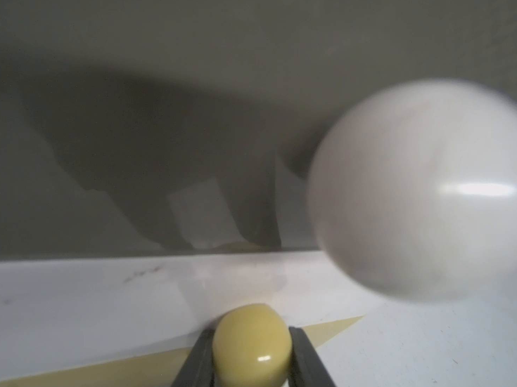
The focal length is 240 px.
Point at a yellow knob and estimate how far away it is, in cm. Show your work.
Location: (252, 337)
Edges: (212, 349), (291, 349)
Span in the image = 291 - 212 = 79 px
Physical span ≈ 2.6 cm
Depth = focal length × physical span / span in the image = 240 × 2.6 / 79 = 7.9 cm
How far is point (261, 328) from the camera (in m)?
0.078
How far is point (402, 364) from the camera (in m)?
0.218
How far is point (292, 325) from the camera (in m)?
0.117
